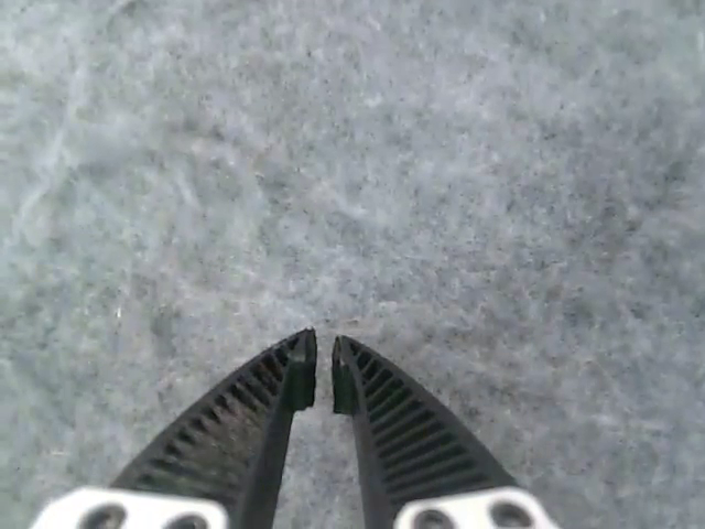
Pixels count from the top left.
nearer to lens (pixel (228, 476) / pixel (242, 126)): pixel (228, 476)
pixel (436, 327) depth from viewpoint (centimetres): 13.9
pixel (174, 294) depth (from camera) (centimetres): 13.7
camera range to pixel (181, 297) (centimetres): 13.7
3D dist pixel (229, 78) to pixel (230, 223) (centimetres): 4.2
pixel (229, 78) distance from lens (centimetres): 14.3
